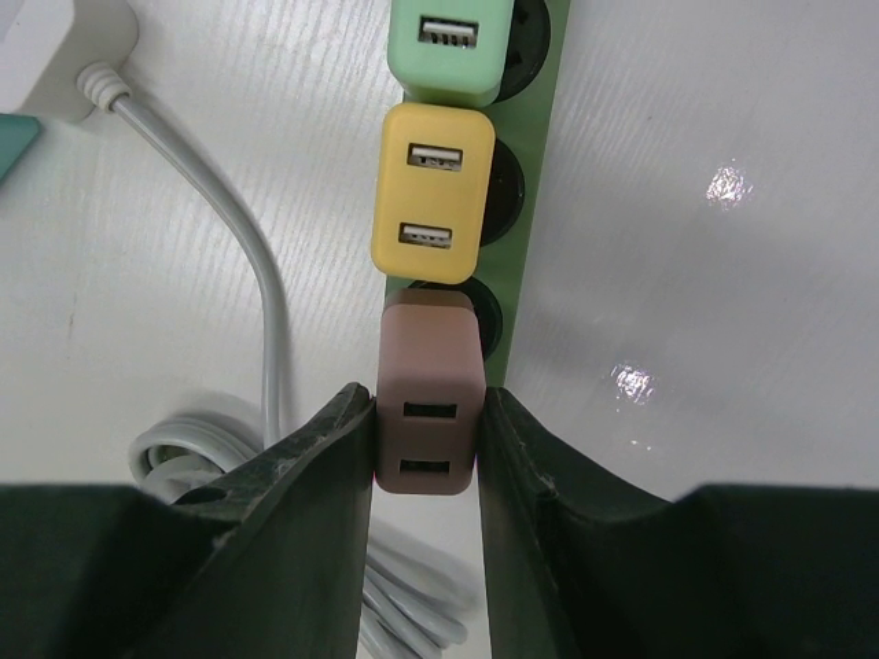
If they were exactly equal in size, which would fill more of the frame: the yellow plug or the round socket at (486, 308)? the yellow plug
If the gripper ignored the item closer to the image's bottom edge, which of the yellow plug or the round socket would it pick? the yellow plug
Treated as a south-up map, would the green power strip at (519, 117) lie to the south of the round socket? yes
